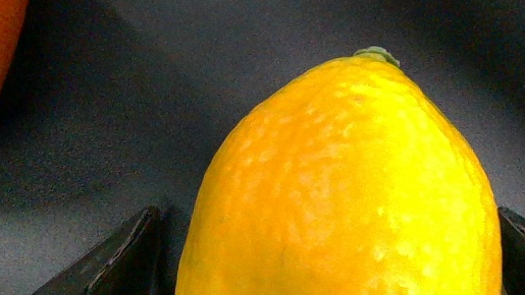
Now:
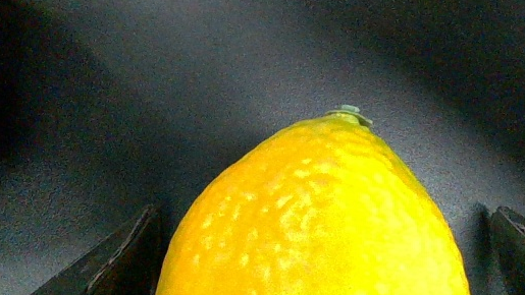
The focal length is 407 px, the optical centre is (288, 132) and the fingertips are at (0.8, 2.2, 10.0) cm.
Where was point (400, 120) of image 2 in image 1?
[424, 82]
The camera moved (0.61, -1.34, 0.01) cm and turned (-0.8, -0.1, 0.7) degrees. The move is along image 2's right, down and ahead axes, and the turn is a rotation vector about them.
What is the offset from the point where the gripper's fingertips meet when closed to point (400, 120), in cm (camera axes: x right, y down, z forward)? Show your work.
Same point in image 1: (424, 82)
Lens distortion: small
With the camera's turn undone = (424, 82) rotated by (0.8, 0.1, -0.7) degrees = (424, 75)
Disparity in y = 75 − 120 = -45 px
Pixels from centre = 75 − 132 = -57 px
Depth = (focal length × move down − pixels from centre × move ahead) ÷ disparity = (407 × (-1.34) − (-57) × 0.01) ÷ (-45) = (-545.38 − (-0.57)) ÷ (-45) = -544.81 ÷ (-45) = 12.1 cm
Right of the camera = (x − centre x) × depth ÷ focal length = (400 − 288) × 12.1 ÷ 407 = 3.3 cm
Down from the camera = (y − centre y) × depth ÷ focal length = (120 − 132) × 12.1 ÷ 407 = -0.4 cm
From the fingertips = (right, down, depth) − fingertips = (3.3, -0.4, 12.1) − (0.8, 2.2, 10.0) = (2.5, -2.6, 2.1) cm
Would closing now pinch that exact spot? no
